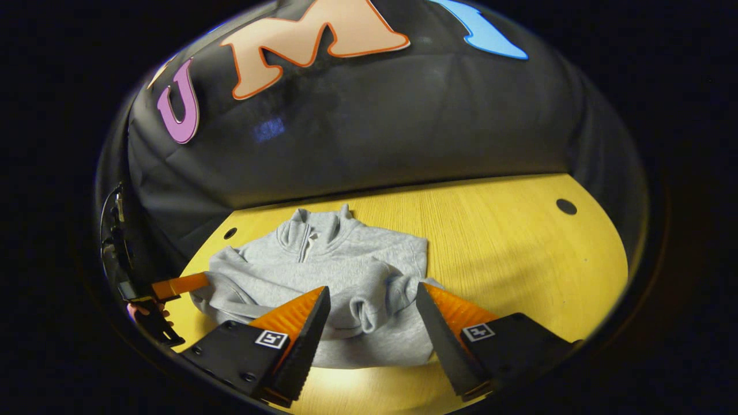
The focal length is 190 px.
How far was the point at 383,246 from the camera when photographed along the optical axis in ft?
0.865

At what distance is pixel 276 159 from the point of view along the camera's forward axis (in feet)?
1.258

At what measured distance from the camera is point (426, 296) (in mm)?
119

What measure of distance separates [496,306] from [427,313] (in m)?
0.120

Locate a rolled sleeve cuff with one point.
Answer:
(369, 309)

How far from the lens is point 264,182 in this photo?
0.429m

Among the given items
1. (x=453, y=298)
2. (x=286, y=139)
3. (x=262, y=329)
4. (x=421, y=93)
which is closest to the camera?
(x=262, y=329)

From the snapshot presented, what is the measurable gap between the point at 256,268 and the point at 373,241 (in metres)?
0.226

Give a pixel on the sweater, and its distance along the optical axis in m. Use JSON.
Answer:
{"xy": [334, 259], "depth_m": 0.275}

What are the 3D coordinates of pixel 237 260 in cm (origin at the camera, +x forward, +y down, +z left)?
(30.3, 11.3, 27.6)

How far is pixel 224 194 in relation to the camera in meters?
0.469

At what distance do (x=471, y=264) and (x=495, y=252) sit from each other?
44 millimetres

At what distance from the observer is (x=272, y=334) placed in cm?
6.2

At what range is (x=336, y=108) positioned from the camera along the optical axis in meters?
0.304

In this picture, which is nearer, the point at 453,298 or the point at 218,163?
the point at 453,298

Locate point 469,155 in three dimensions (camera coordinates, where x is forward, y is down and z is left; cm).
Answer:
(33.7, -13.9, -21.4)

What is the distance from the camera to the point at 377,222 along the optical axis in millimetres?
332

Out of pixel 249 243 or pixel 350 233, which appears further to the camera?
pixel 249 243

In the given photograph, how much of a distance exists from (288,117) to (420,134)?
274mm
